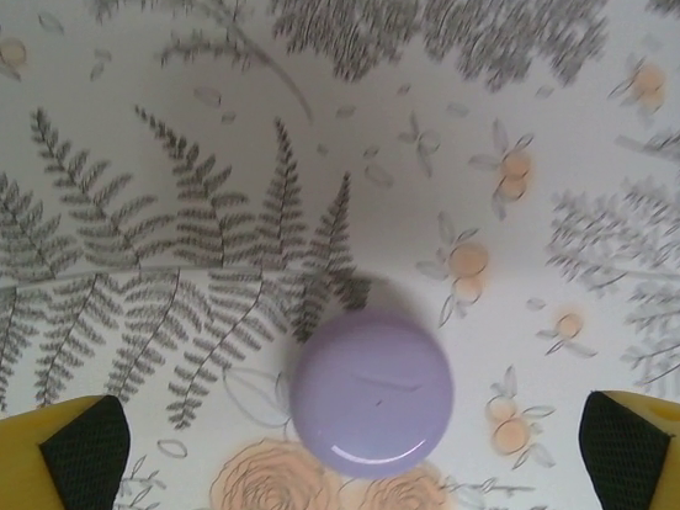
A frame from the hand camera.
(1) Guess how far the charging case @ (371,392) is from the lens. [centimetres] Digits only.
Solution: 13.6
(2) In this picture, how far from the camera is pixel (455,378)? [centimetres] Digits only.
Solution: 16.0
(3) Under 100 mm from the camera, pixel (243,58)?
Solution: Nope.
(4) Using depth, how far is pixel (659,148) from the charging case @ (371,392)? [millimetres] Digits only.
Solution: 137
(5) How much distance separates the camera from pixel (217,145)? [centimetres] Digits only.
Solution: 15.1
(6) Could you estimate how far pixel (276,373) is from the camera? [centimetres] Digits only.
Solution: 15.3
